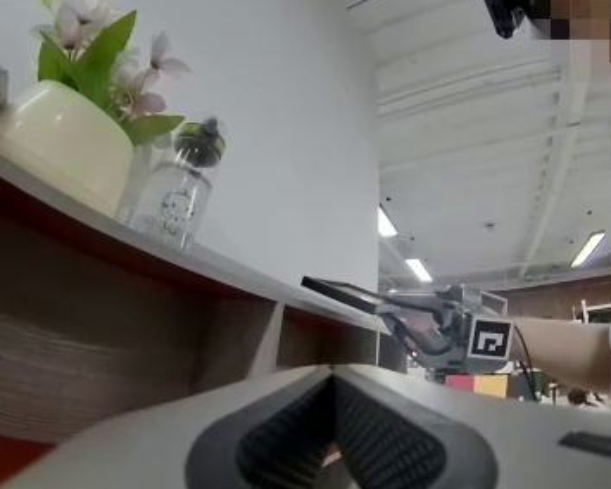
ceiling strip lights (x, y): [416, 270]
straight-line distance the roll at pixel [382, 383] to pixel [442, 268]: Not in the image
